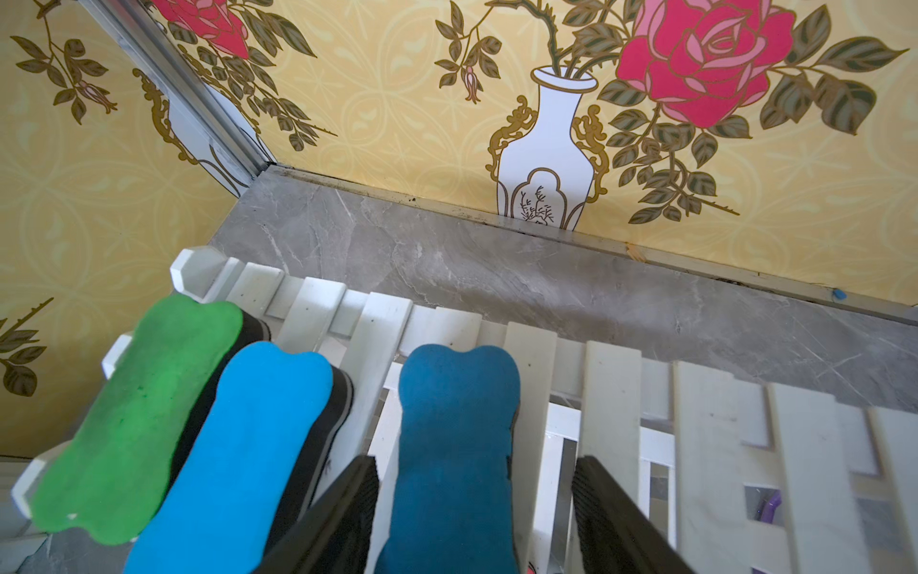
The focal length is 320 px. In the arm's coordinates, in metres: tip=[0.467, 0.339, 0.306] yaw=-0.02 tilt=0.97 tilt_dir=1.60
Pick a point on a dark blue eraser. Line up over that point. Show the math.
Dark blue eraser: pixel (456, 423)
Going straight down, the gripper lands at: (470, 473)
Gap right in the picture ≈ -0.003 m
Gap up in the picture ≈ 0.012 m
Picture right, in the arm's axes = (cos(yaw), sin(yaw)) = (cos(-0.02), sin(-0.02)) = (1.000, -0.020)
Picture up, in the arm's axes = (-sin(yaw), cos(yaw)) = (0.020, 1.000)
Move = gap right × picture right + gap up × picture up = -0.003 × (1.000, -0.020) + 0.012 × (0.020, 1.000) = (-0.003, 0.012) m
Goal = tip + move = (0.467, 0.339) + (-0.003, 0.012) = (0.464, 0.351) m
Distance to move = √((-0.003)² + 0.012²) = 0.012 m
Lined up before the move (within 0.02 m)? 0.012 < 0.02, so yes
